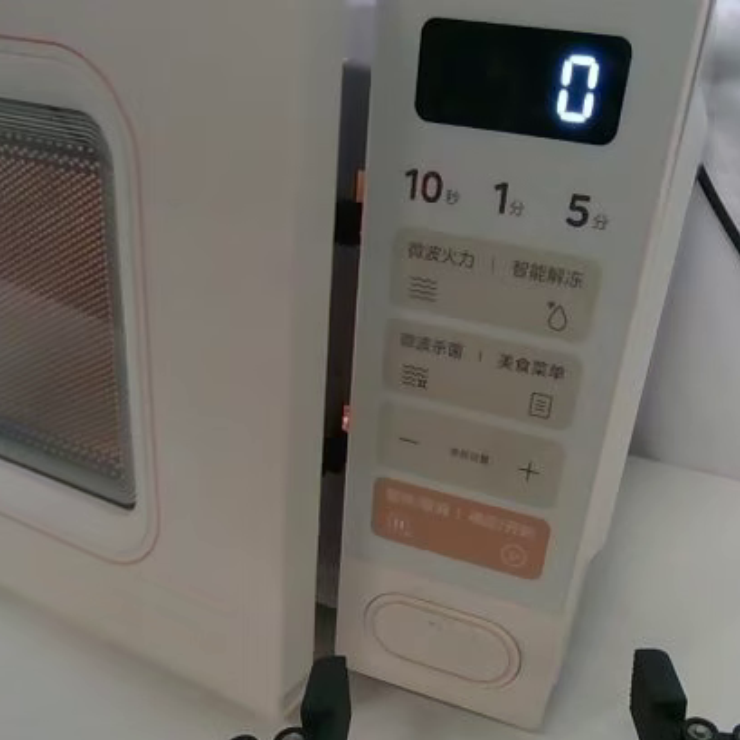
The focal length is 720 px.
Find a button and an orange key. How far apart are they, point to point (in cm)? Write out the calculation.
Button: at (440, 639), depth ≈ 24.8 cm
Orange key: at (460, 531), depth ≈ 22.8 cm
Difference in the image plane ≈ 4.1 cm
Depth difference = 24.8 - 22.8 = 2.0 cm
Total distance = √(difference in the image plane² + depth difference²) = √(4.1² + 2.0²) = 4.6 cm
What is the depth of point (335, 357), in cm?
22.0
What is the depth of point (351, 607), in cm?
25.5
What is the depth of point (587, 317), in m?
0.190
